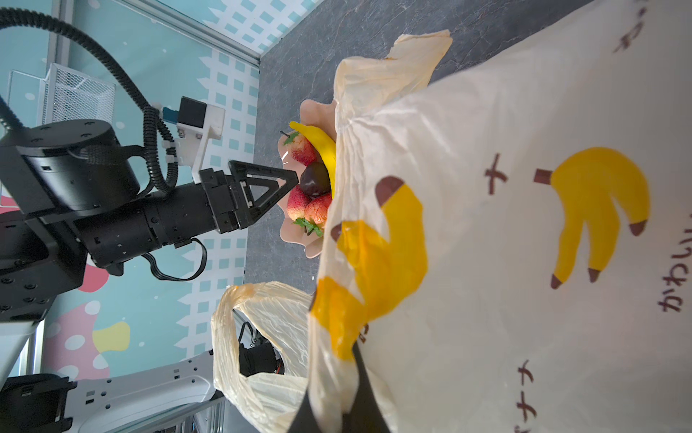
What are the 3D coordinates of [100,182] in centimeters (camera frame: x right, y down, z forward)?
(-19.8, -1.9, 20.0)

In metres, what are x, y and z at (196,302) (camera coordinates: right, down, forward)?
(-0.430, 0.265, 0.726)

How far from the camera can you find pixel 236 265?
0.802 metres

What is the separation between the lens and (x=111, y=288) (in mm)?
597

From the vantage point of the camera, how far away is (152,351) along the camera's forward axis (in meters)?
0.658

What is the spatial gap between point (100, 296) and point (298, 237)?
54.2cm

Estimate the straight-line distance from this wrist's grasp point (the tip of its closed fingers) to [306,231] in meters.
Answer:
0.350

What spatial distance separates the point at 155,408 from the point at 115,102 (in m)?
0.631

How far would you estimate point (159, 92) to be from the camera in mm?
647

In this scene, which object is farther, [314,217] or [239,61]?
[239,61]

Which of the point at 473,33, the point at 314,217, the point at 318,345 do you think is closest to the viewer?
the point at 318,345

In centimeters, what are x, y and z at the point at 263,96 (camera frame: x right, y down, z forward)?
(-23.1, -31.6, 73.2)

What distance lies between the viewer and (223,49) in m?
0.741

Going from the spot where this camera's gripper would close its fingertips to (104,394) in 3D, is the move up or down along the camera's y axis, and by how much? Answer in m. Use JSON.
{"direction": "down", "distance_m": 0.197}

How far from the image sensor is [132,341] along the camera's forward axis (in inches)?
24.76

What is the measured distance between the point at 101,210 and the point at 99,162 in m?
0.040

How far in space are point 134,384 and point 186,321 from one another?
0.382m

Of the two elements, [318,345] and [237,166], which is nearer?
[318,345]

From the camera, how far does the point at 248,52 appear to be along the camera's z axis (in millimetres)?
775

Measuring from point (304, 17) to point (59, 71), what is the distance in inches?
20.14

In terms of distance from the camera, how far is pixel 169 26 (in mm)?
652

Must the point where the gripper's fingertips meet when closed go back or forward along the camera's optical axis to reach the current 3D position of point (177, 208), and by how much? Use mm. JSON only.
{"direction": "forward", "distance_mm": 147}

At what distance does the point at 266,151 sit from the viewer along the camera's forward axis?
2.269ft

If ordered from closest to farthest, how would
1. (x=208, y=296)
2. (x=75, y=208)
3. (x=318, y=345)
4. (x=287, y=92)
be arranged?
(x=318, y=345), (x=75, y=208), (x=287, y=92), (x=208, y=296)

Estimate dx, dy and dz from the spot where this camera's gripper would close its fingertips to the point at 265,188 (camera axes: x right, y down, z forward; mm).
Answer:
(-98, -75, 225)

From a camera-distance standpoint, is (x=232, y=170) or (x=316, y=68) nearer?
(x=232, y=170)

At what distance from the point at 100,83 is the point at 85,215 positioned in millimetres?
481
